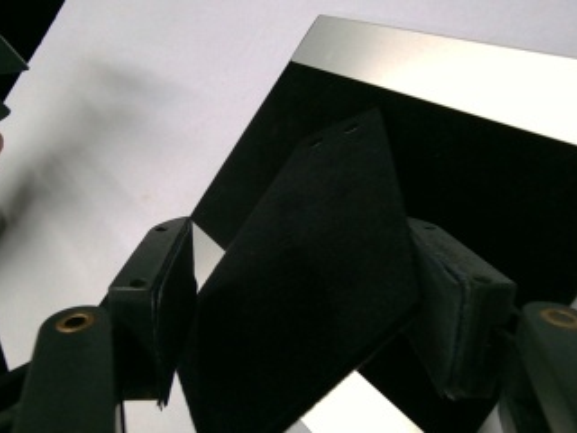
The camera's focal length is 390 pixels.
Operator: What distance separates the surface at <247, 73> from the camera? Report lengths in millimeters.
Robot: 232 mm
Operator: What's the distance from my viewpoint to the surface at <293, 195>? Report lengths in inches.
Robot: 5.0 in
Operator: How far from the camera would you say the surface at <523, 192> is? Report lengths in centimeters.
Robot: 13.6 cm
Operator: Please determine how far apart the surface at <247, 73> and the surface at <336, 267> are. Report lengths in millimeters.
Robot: 180 mm
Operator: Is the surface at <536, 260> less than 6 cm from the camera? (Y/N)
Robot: N
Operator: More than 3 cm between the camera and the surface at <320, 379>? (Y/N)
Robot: Y
